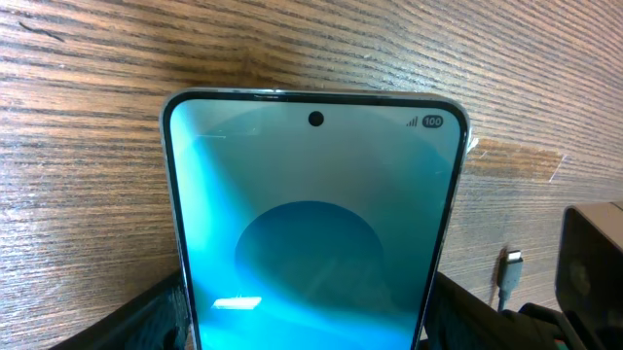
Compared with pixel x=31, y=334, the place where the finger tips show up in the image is higher.
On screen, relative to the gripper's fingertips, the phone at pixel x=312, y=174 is higher.
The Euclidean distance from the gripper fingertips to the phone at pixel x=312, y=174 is 4.3 centimetres.
